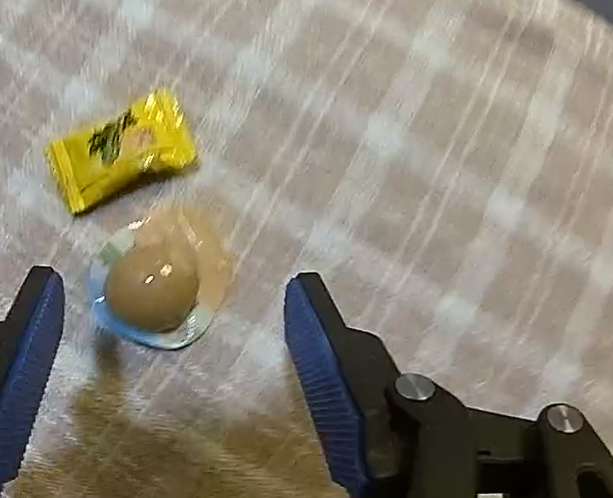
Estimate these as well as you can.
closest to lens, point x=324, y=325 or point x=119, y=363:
Point x=324, y=325
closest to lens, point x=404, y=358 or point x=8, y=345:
Point x=8, y=345
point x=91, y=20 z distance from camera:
17 cm
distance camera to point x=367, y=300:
17 cm
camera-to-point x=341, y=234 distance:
17 cm
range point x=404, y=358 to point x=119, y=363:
9 cm
